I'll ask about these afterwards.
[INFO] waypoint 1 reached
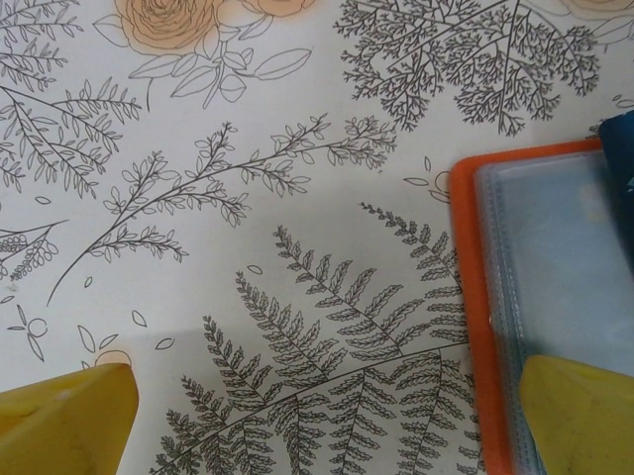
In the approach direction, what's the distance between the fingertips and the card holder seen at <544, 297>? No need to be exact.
1 inch.
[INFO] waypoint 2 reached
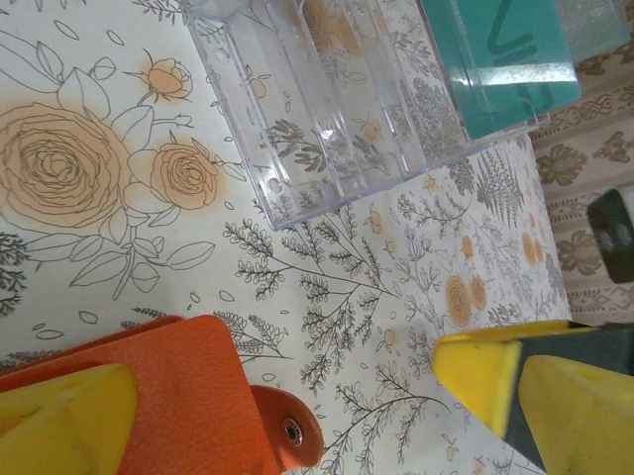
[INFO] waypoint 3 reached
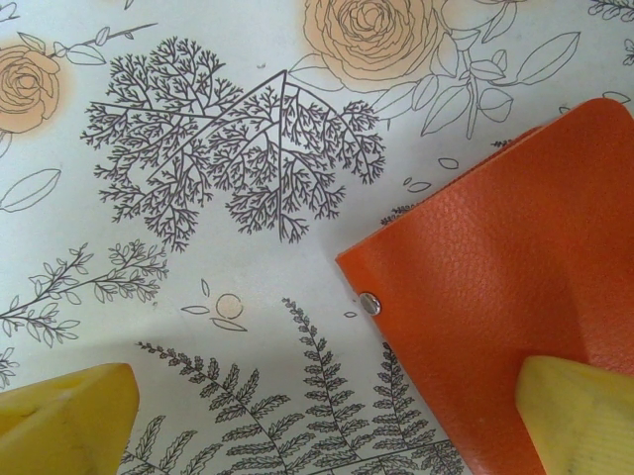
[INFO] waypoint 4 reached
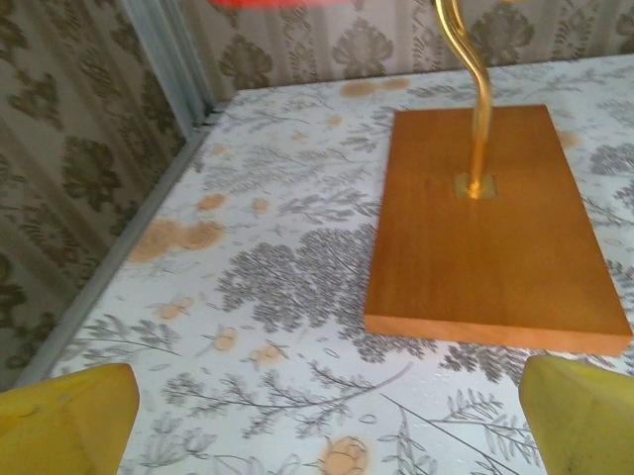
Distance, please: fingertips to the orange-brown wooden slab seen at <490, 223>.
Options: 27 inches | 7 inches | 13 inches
7 inches
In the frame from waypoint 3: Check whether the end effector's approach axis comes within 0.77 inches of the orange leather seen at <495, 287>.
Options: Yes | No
No
